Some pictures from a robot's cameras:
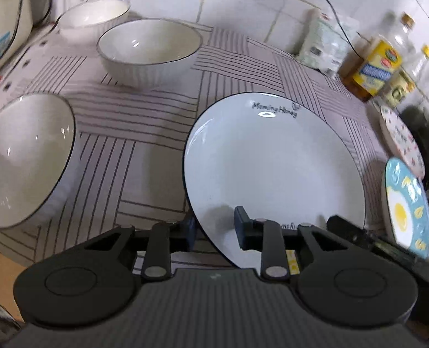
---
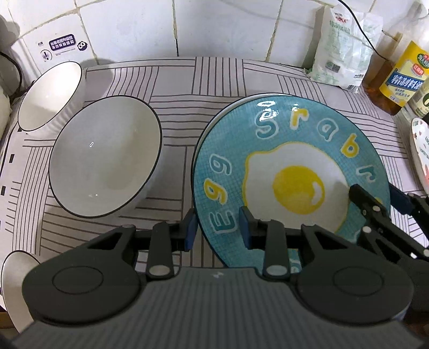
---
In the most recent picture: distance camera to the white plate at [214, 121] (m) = 0.182
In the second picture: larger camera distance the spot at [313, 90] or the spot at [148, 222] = spot at [313, 90]
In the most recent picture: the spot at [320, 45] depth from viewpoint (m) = 0.233
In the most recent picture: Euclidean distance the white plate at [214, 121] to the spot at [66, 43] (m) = 0.308
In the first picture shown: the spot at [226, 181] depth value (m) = 0.186
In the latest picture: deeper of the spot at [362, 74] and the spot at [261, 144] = spot at [362, 74]
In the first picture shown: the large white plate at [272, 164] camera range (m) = 0.214
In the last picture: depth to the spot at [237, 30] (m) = 0.249
